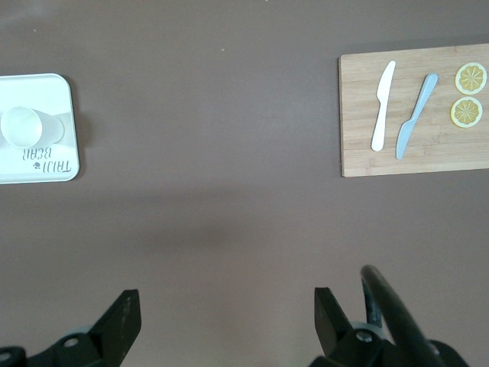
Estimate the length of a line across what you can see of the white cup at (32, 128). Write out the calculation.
Physical size ~ 7.0 cm
Endpoints: (32, 109), (32, 146)
Size in pixels = 146 - 109 = 37 px
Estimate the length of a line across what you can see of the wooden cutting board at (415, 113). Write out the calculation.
Physical size ~ 23.8 cm
Endpoints: (412, 49), (419, 172)
Size in pixels = sqrt((419 - 412)**2 + (172 - 49)**2) = 123 px
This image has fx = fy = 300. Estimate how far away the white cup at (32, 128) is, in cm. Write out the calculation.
Distance from the camera = focal length * physical size / size in pixels = 300 * 7.0 / 37 = 56.8 cm
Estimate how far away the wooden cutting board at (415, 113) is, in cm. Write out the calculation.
Distance from the camera = focal length * physical size / size in pixels = 300 * 23.8 / 123 = 58.0 cm
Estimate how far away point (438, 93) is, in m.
0.573
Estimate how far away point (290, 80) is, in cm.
58.9
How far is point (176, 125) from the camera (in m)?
0.609
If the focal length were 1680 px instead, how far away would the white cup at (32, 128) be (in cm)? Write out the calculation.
Distance from the camera = focal length * physical size / size in pixels = 1680 * 7.0 / 37 = 317.8 cm
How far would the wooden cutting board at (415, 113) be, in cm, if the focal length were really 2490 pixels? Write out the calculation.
Distance from the camera = focal length * physical size / size in pixels = 2490 * 23.8 / 123 = 481.8 cm
